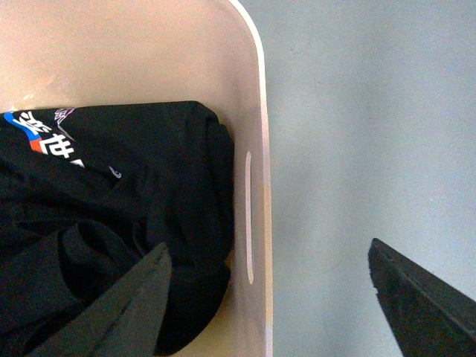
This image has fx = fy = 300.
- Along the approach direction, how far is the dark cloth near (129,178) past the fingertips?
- 0.188 m
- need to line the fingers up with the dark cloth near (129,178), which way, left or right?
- left
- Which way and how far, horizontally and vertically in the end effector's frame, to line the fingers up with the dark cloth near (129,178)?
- left: 0.120 m and down: 0.079 m
